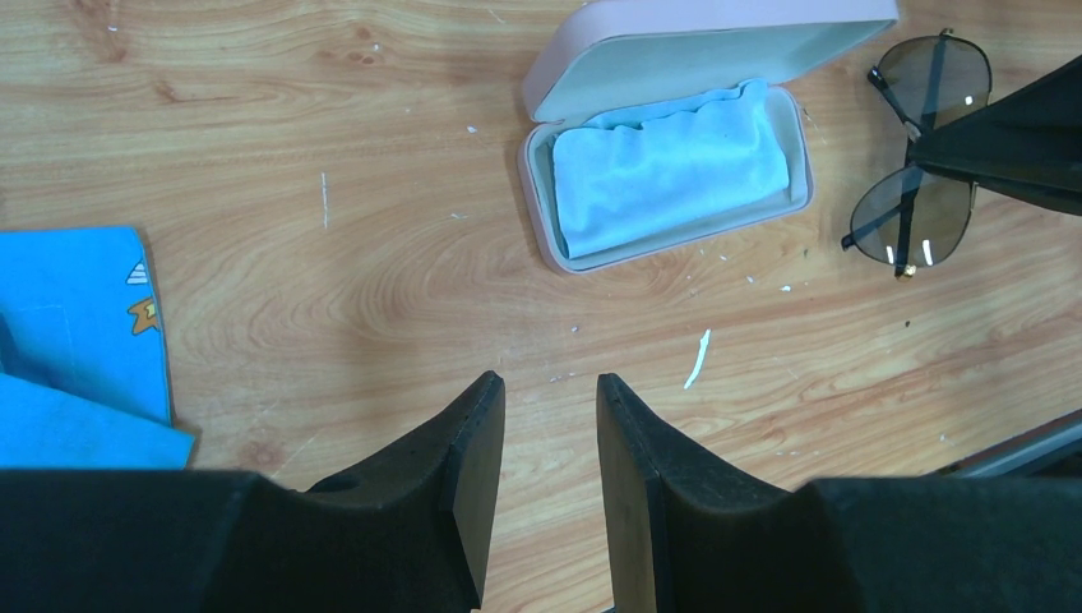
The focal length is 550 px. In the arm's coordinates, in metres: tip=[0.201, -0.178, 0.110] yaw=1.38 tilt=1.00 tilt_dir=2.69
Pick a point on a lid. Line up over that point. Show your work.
Lid: pixel (637, 51)
Going straight down, the gripper lands at: (465, 368)
Error right in the image ≈ 0.051 m
Error up in the image ≈ 0.125 m
Image right, in the arm's axes = (cos(yaw), sin(yaw)) = (cos(1.38), sin(1.38)) = (0.190, 0.982)
Image up, in the arm's axes = (-sin(yaw), cos(yaw)) = (-0.982, 0.190)
Move = error right * image right + error up * image up = 0.051 * (0.190, 0.982) + 0.125 * (-0.982, 0.190) = (-0.113, 0.074) m
Target = tip + move = (0.201, -0.178) + (-0.113, 0.074) = (0.088, -0.104) m
Length of the move = sqrt((-0.113)^2 + 0.074^2) = 0.135 m
Lined up already (within 0.02 m)? 0.135 >= 0.02, so no
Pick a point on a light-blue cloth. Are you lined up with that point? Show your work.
Light-blue cloth: pixel (666, 162)
Going straight down, the gripper lands at: (465, 368)
Error right in the image ≈ 0.092 m
Error up in the image ≈ 0.100 m
Image right, in the arm's axes = (cos(yaw), sin(yaw)) = (cos(1.38), sin(1.38)) = (0.190, 0.982)
Image up, in the arm's axes = (-sin(yaw), cos(yaw)) = (-0.982, 0.190)
Move = error right * image right + error up * image up = 0.092 * (0.190, 0.982) + 0.100 * (-0.982, 0.190) = (-0.081, 0.109) m
Target = tip + move = (0.201, -0.178) + (-0.081, 0.109) = (0.120, -0.069) m
Length of the move = sqrt((-0.081)^2 + 0.109^2) = 0.136 m
Lined up (within 0.02 m)? 0.136 >= 0.02, so no
